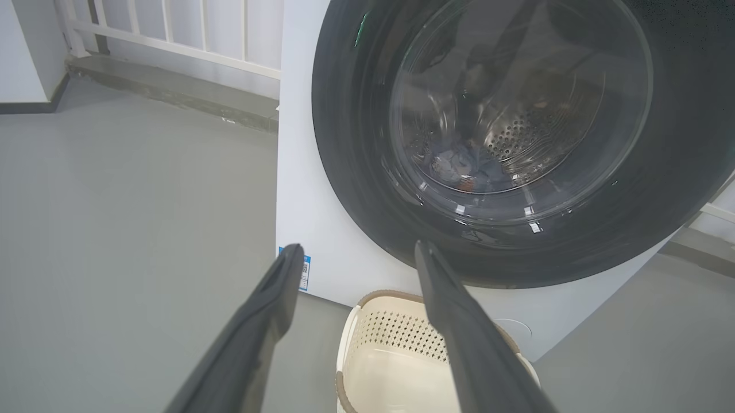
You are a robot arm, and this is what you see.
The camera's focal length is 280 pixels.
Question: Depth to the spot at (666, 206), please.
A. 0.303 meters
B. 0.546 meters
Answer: A

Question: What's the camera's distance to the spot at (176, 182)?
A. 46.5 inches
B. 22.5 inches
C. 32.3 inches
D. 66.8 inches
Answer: C

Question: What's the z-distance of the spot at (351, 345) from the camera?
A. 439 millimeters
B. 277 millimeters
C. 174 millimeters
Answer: A

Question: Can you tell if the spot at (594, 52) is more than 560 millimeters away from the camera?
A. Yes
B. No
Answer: B

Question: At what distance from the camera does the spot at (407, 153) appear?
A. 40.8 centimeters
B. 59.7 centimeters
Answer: A

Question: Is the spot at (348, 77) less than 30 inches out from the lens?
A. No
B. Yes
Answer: B

